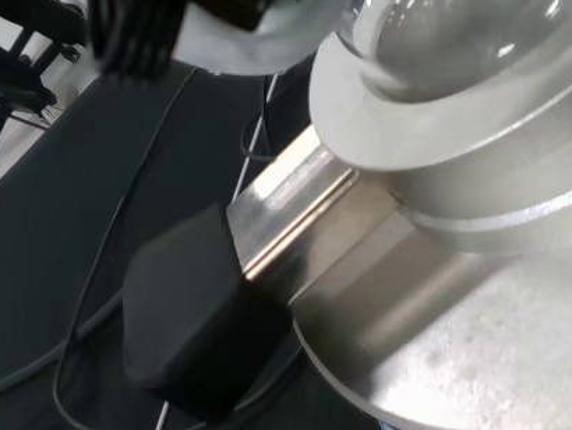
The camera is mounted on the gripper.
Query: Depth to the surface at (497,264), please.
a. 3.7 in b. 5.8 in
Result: b.
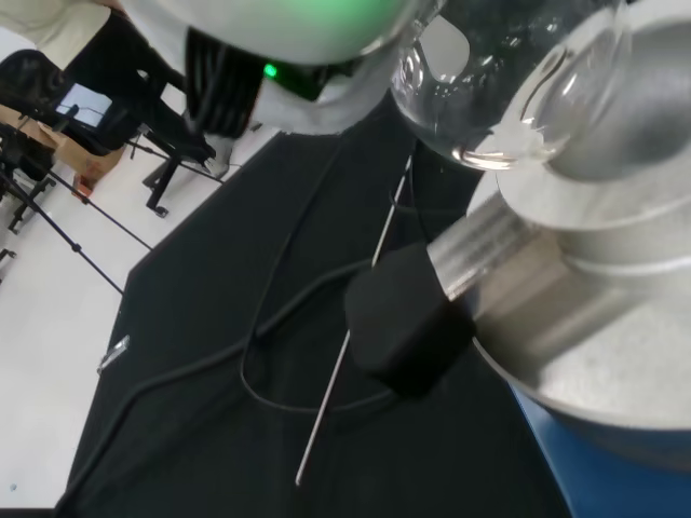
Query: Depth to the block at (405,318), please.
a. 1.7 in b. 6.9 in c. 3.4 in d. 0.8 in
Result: b.
